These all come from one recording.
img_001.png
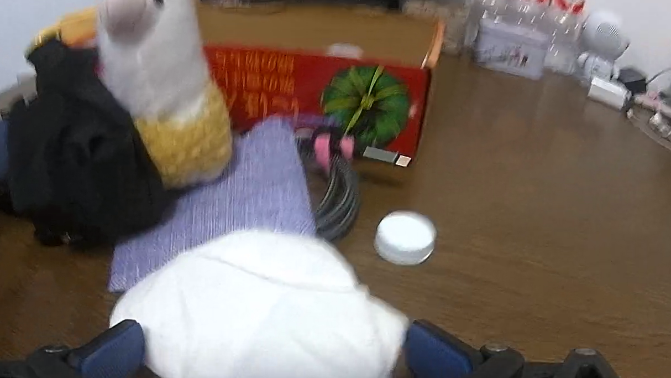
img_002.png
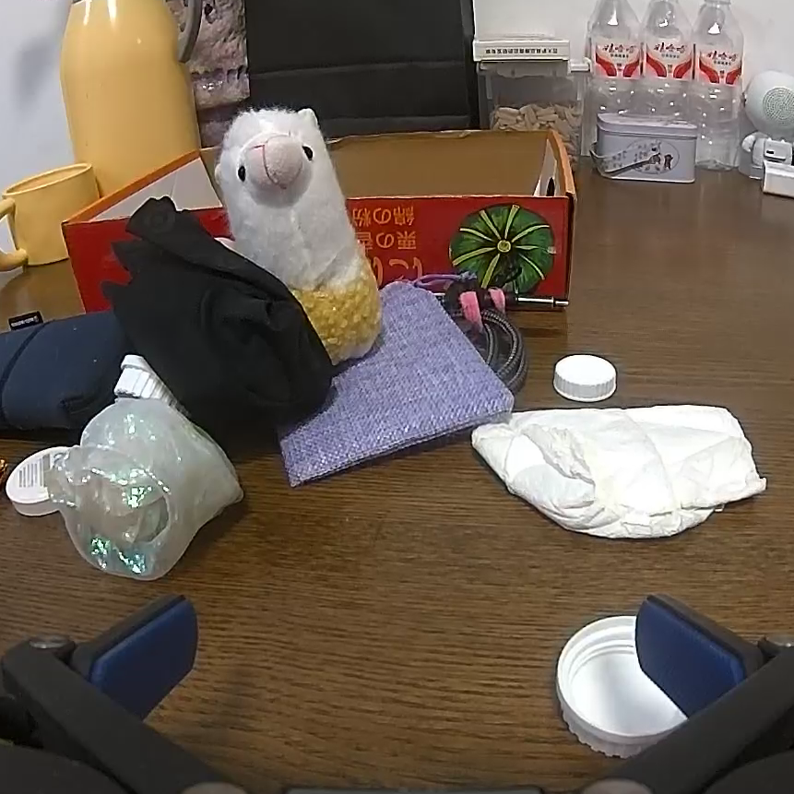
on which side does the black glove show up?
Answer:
Left.
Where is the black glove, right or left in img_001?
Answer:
Left.
